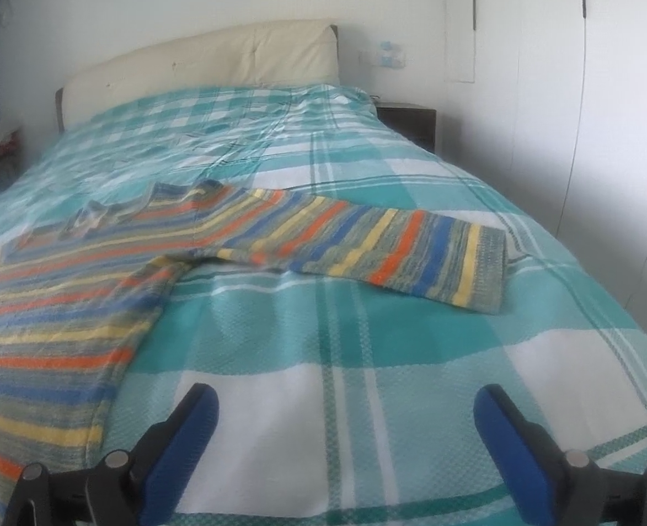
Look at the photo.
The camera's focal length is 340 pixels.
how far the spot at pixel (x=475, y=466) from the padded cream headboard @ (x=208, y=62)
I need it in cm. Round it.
183 cm

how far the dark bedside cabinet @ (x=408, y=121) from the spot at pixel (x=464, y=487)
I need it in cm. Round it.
165 cm

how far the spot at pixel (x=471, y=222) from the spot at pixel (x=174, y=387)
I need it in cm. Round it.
27 cm

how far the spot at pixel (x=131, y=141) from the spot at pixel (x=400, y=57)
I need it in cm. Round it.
147 cm

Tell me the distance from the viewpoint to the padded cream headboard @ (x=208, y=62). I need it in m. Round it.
1.43 m

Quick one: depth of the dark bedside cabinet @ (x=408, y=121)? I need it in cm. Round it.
152 cm

